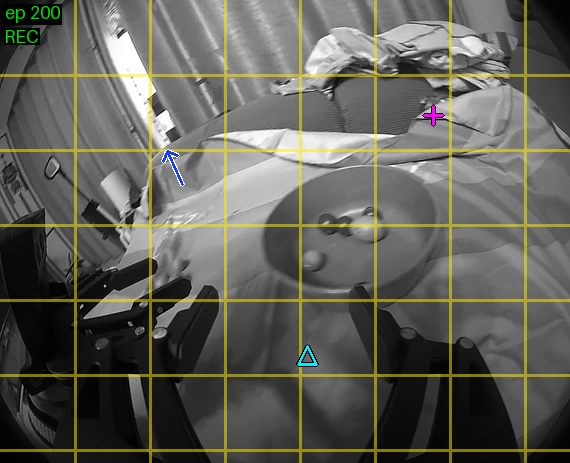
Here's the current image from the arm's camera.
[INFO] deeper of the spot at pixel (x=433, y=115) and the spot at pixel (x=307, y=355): The spot at pixel (x=433, y=115)
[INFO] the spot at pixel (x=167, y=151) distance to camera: 27 in
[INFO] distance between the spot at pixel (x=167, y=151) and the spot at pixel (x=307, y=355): 31 in
